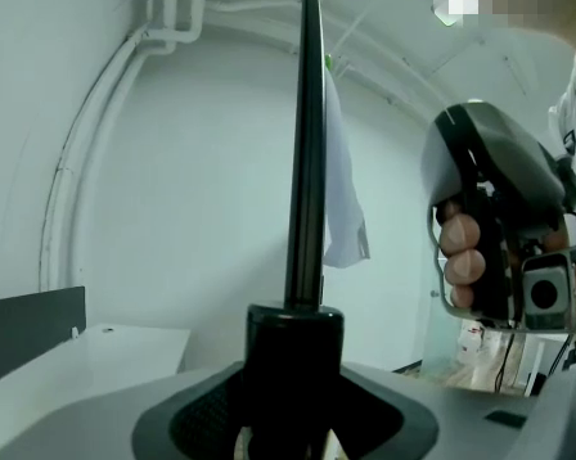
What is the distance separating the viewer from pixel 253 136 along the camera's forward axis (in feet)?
4.650

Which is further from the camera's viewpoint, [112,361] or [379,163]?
[379,163]

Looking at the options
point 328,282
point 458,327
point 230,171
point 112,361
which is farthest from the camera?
point 458,327

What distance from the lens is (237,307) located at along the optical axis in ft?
3.851

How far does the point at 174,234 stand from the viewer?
1.101 meters

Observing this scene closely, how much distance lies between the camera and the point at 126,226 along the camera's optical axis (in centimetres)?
99.2

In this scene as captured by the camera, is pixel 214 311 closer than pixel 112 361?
No

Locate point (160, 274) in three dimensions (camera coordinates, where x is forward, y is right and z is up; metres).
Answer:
(1.029, -0.780, -0.246)

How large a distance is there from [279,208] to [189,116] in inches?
37.07

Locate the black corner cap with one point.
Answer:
[295,361]

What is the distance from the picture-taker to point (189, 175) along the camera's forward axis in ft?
3.919

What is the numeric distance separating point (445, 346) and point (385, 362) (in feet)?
2.875

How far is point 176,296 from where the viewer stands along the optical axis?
104.3 centimetres

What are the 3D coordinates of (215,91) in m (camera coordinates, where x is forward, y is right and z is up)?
(1.354, -0.546, 1.100)

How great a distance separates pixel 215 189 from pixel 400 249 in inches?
71.52

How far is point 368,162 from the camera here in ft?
6.067

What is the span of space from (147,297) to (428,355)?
106.06 inches

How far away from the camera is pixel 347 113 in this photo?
6.097ft
